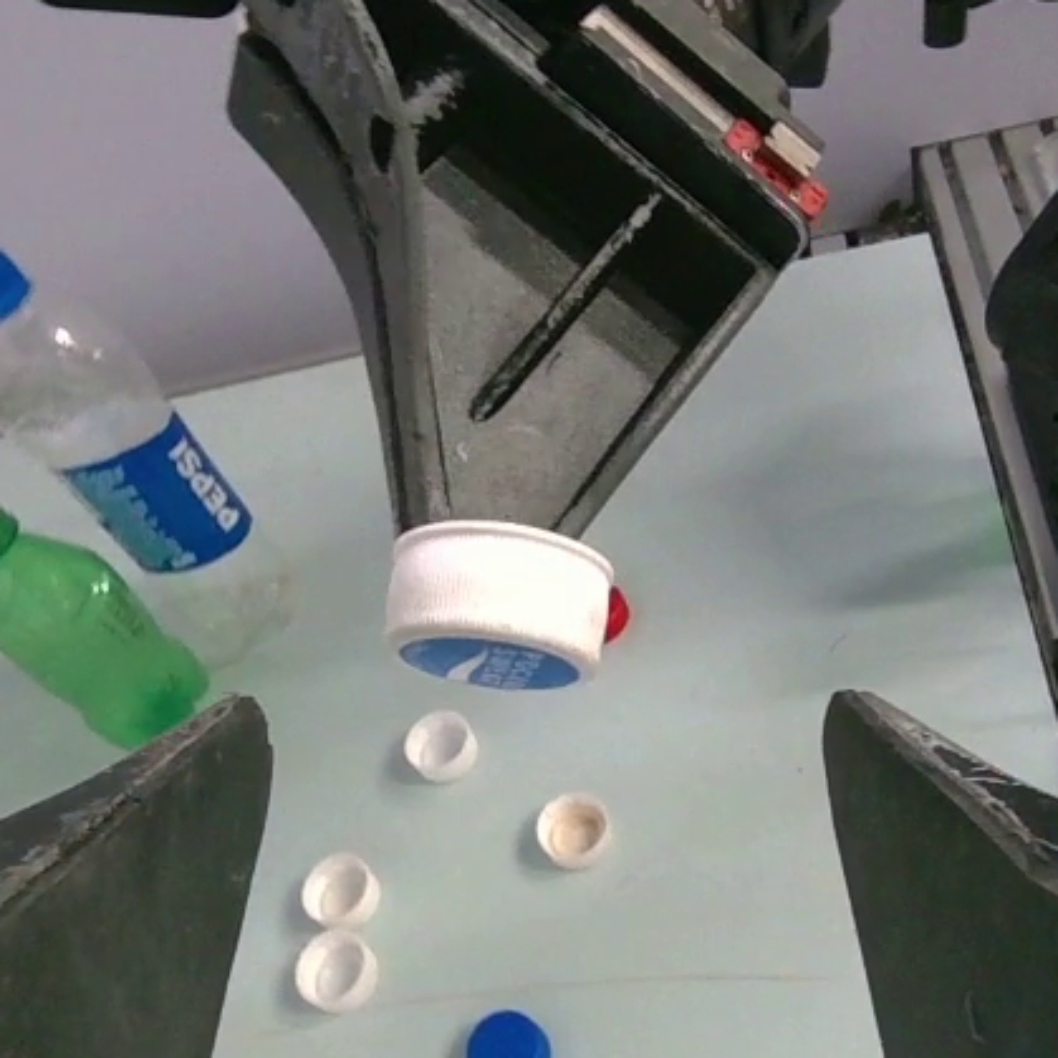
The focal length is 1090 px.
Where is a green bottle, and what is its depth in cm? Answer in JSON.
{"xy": [66, 619], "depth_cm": 48.5}
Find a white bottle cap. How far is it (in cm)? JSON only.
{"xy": [496, 584], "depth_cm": 14.0}
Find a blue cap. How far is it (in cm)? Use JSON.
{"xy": [503, 1051], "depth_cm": 39.7}
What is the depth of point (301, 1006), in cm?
44.4
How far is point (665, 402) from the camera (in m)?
0.176
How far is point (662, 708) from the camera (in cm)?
48.2
